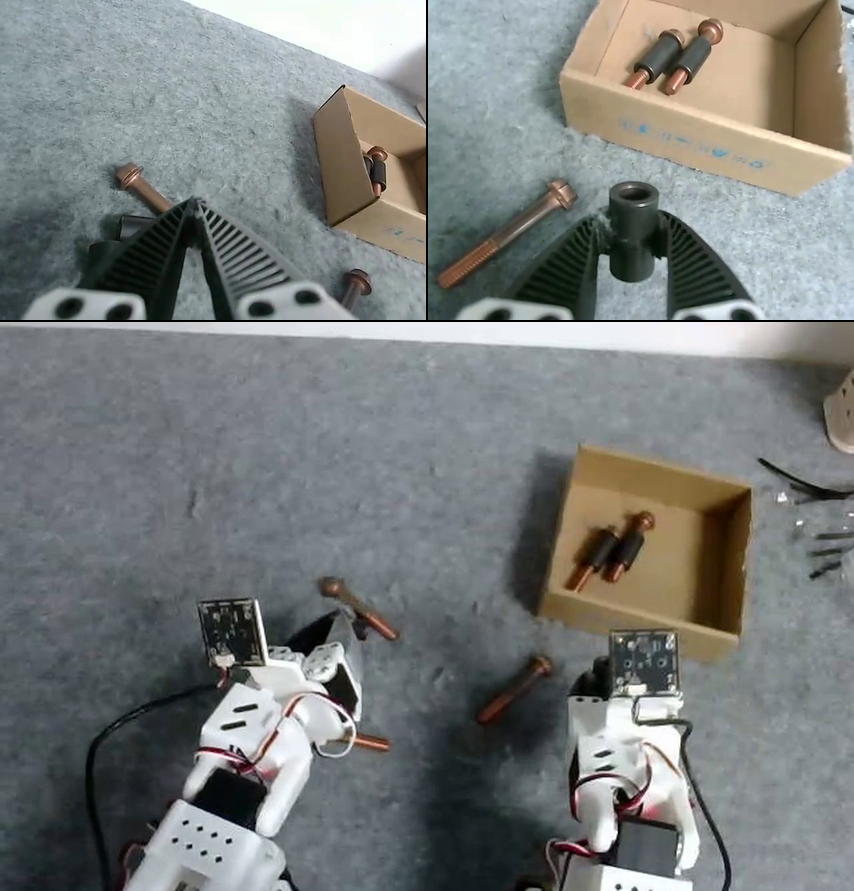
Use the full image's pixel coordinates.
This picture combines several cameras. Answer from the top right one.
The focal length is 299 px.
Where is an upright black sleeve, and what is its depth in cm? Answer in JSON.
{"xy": [632, 234], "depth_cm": 10.9}
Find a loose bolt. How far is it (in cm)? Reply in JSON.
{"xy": [508, 234], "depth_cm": 15.1}
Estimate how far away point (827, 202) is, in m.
0.20
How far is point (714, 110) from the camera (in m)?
0.21
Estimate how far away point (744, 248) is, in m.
0.17
